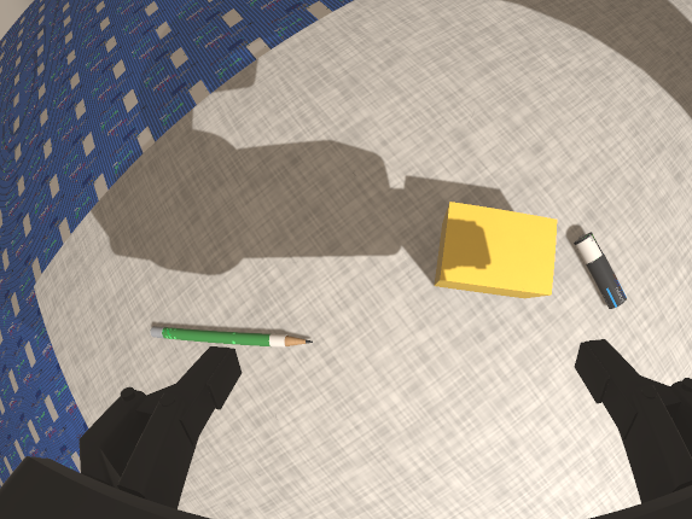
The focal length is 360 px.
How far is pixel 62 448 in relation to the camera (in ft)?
4.136

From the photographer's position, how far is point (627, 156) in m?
0.201

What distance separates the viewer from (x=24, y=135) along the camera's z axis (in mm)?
1621

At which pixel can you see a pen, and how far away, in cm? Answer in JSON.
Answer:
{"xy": [227, 337], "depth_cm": 22.5}

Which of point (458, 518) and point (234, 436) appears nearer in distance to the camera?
point (458, 518)

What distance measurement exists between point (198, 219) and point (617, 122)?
32.1cm

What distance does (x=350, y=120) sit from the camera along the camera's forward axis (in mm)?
240

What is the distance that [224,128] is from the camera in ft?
0.846

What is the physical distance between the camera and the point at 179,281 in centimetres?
24.6

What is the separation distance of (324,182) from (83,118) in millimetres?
1988

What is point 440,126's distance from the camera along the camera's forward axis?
22.8 centimetres

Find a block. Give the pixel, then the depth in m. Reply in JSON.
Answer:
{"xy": [496, 251], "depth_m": 0.167}

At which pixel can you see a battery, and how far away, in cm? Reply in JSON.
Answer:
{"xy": [600, 270], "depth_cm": 18.4}

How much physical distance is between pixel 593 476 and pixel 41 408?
7.133ft

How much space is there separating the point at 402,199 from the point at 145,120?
1.598 m

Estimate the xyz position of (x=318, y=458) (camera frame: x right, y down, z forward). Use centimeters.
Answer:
(-2.1, 12.8, 21.2)

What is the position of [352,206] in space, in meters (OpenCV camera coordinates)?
(0.004, -0.033, 0.231)

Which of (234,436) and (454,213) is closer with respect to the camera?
(454,213)

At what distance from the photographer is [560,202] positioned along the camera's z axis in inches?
8.14
